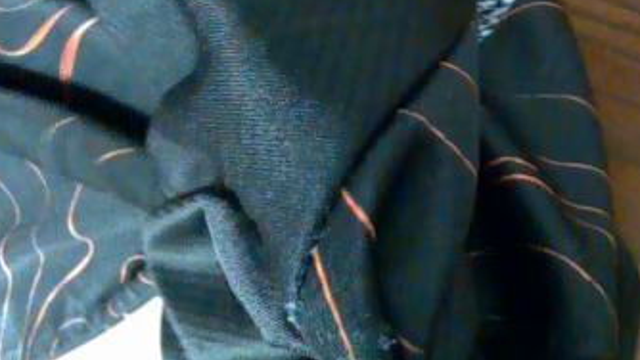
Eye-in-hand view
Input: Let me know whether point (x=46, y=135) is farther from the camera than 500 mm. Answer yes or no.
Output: No.
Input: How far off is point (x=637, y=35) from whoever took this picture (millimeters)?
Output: Approx. 159 mm.
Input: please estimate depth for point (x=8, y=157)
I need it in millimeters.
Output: Approx. 248 mm.
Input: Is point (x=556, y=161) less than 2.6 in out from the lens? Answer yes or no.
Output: No.
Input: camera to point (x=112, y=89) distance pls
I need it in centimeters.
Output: Approx. 21.6 cm.
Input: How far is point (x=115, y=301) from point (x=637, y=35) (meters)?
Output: Approx. 0.204 m.
